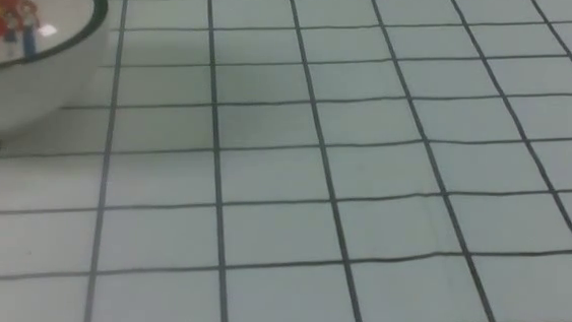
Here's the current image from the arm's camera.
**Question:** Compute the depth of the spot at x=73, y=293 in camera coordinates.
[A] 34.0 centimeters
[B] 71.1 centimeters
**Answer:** [A]

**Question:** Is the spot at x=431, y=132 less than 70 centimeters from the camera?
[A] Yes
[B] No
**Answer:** [A]

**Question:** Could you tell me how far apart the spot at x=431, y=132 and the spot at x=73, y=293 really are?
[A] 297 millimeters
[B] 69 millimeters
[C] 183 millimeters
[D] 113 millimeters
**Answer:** [C]

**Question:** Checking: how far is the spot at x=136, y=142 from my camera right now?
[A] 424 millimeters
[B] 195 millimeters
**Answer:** [A]

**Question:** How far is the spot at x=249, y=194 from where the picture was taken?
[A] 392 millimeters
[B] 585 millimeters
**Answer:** [A]

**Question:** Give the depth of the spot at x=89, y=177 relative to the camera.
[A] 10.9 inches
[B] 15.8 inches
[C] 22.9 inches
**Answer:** [B]

